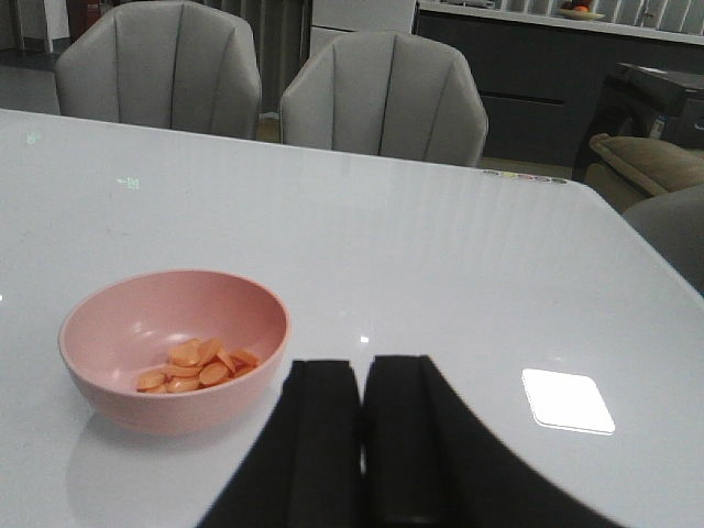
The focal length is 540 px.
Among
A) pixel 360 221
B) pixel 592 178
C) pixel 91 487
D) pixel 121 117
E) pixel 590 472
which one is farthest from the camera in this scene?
pixel 592 178

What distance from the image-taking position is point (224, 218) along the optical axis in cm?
62.1

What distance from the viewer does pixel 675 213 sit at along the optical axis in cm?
72.3

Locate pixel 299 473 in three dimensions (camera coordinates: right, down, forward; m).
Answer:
(-0.008, 0.035, 0.086)

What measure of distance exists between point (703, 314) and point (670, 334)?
0.200ft

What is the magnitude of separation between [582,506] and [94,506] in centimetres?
28.4

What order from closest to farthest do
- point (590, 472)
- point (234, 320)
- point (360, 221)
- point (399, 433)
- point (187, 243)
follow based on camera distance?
point (399, 433) < point (590, 472) < point (234, 320) < point (187, 243) < point (360, 221)

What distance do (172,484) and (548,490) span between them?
27.5cm

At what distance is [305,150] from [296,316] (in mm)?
484

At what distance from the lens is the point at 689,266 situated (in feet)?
2.280

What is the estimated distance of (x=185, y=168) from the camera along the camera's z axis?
75.1 centimetres

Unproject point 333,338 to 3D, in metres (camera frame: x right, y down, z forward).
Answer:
(-0.012, 0.070, 0.437)

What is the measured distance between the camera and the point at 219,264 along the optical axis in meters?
0.525

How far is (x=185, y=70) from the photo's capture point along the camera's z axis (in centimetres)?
134.4

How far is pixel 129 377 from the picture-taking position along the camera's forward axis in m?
0.360

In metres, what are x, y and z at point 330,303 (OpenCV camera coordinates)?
(-0.016, 0.046, 0.484)

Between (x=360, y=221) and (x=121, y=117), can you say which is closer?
(x=360, y=221)

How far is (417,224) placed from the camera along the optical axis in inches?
26.28

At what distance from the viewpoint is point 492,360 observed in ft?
1.433

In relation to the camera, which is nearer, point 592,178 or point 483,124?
point 483,124

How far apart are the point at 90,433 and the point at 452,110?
1.086m

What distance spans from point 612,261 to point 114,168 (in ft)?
2.085

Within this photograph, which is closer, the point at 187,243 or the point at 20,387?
the point at 20,387
